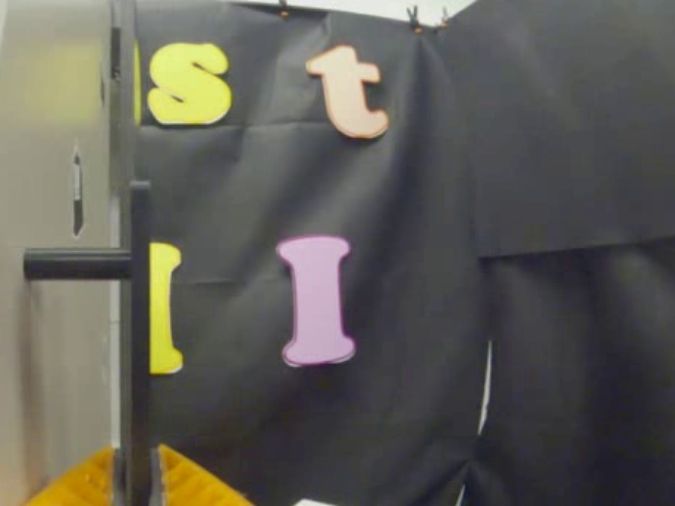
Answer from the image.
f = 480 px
The camera sees the open door seen at (15, 216) at a depth of 4.6 inches.
Straight-line distance, the point at (410, 399) to the open door seen at (15, 216): 40.2 inches.
Seen from the camera, the point at (410, 399) lies at a depth of 40.3 inches.
The point at (376, 456) appears at a camera distance of 38.9 inches.
Between the point at (25, 244) and the point at (509, 166), the nearer to the camera turns out to be the point at (25, 244).
The real-world distance between the point at (496, 159) and the point at (162, 33) is approximately 34.2 inches.
